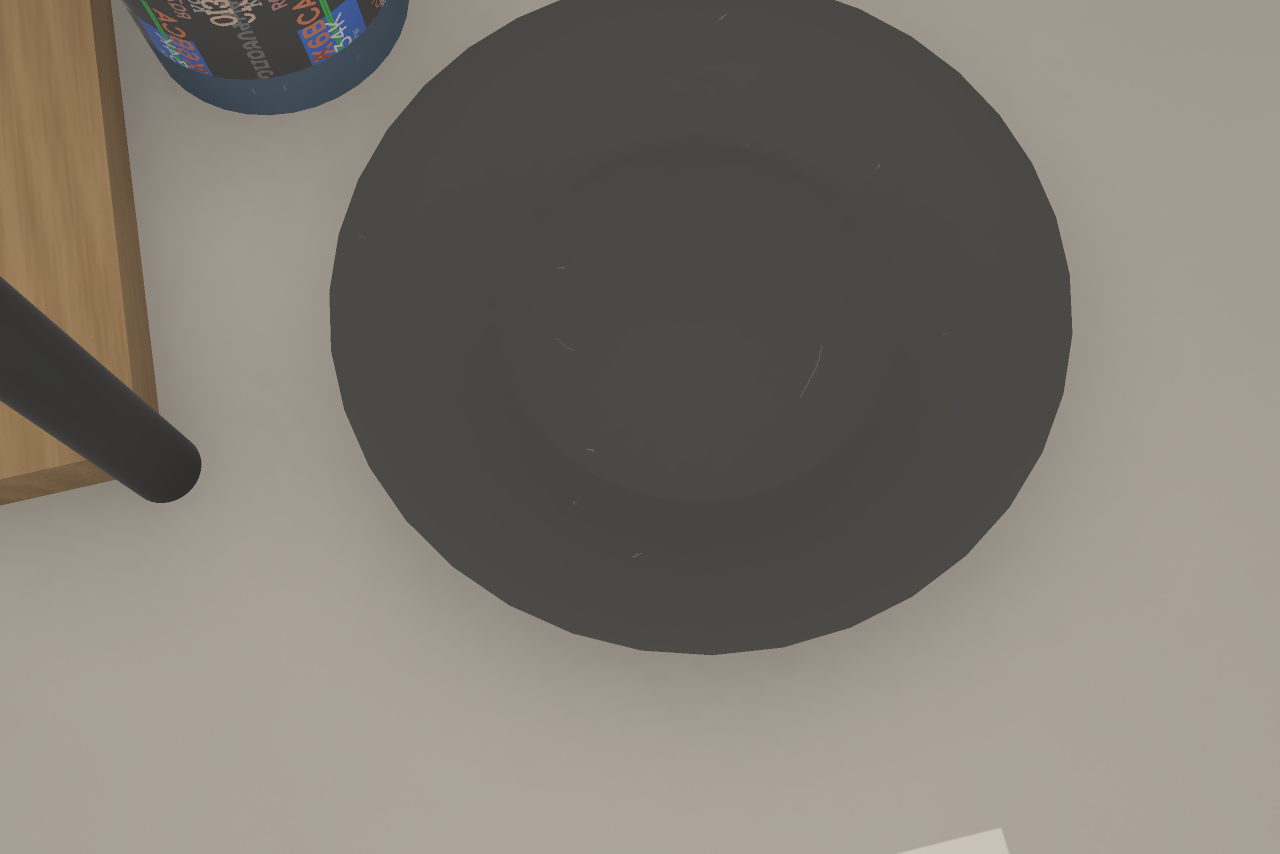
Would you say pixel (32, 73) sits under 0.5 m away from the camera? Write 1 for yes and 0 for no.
1
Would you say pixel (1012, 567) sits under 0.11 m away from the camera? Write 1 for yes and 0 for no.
0
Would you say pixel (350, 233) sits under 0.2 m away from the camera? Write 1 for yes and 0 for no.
0
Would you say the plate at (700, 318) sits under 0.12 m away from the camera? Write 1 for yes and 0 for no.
0
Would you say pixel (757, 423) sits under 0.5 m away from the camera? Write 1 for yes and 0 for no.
1
